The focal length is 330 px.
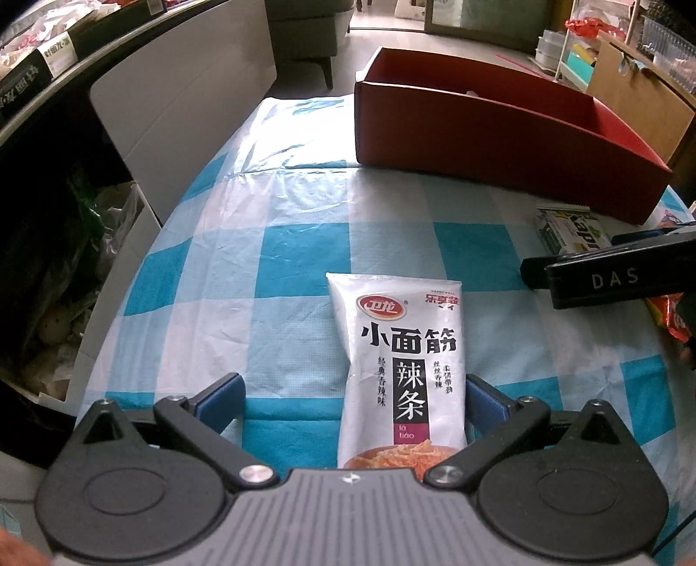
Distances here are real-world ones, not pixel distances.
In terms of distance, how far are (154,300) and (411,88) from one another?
0.22 metres

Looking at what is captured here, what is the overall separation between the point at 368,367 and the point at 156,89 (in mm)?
411

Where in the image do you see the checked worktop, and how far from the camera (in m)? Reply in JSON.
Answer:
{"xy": [261, 243], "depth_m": 0.198}

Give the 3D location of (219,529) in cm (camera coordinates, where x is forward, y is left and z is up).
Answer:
(4.2, 2.2, -3.9)

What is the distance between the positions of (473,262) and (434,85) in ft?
0.83

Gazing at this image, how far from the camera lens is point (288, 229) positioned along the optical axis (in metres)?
0.20

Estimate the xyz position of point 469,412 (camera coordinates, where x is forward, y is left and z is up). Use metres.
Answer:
(0.123, -0.049, -0.046)

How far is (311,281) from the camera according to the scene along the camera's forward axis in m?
0.18

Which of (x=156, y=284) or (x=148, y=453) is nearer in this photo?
(x=148, y=453)

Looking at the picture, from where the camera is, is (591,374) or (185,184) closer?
(591,374)

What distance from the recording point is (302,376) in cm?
15.4

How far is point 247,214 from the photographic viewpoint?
8.39 inches

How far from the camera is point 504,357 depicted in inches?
6.12

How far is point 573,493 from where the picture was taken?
0.04 meters

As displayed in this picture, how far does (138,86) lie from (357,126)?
0.28 metres

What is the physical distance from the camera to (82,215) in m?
0.24

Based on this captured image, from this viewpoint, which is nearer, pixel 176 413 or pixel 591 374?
pixel 176 413

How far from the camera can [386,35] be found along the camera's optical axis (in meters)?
1.23
